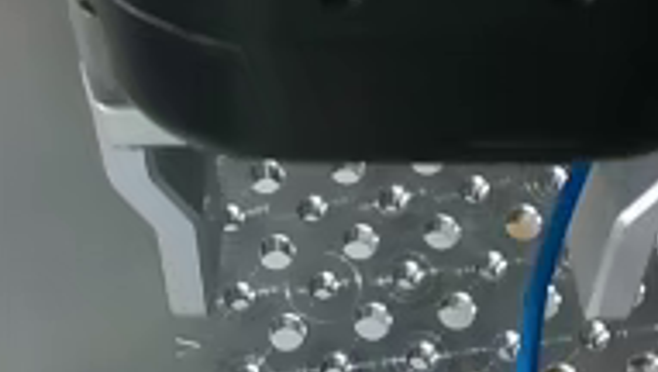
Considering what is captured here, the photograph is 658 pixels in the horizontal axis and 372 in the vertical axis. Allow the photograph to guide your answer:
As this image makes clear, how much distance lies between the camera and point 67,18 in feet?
0.90

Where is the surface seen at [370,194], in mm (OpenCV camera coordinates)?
(10, 2, 255)

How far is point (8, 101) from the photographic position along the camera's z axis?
0.864 feet

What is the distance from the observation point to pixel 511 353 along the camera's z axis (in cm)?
23.8

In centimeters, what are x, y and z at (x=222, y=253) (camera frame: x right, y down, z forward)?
(-2.5, 1.6, 24.8)

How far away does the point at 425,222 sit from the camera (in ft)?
0.83

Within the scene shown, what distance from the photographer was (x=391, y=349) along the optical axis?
0.24 m

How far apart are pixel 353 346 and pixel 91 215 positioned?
0.07 m

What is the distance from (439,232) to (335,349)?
0.127ft

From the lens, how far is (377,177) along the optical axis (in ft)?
0.84

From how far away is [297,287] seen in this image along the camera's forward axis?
0.24 meters

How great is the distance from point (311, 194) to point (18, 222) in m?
0.07

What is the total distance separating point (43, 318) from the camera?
0.788ft

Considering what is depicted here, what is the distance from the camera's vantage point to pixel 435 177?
257 millimetres

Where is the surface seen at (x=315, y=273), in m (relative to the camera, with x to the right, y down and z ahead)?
(-0.003, 0.021, 0.246)
